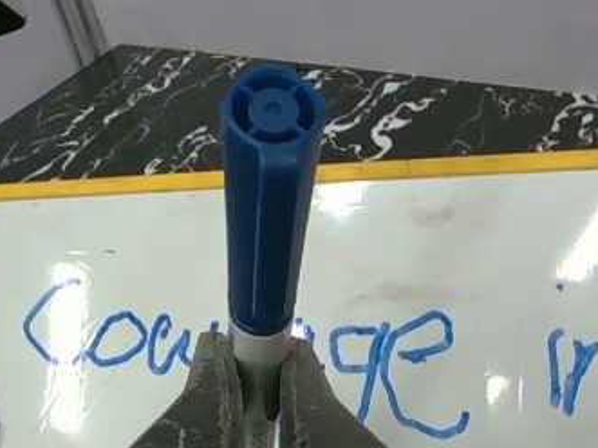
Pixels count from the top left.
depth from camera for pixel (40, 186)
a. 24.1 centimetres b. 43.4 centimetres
a.
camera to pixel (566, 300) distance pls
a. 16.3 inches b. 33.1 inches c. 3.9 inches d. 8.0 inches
d.
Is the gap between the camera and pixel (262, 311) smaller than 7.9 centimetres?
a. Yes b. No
b.
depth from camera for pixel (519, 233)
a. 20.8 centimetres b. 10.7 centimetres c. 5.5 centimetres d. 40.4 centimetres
a.
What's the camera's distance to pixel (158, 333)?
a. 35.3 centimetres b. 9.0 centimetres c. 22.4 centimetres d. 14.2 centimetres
c.
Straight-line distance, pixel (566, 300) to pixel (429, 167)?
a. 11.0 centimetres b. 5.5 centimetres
b.
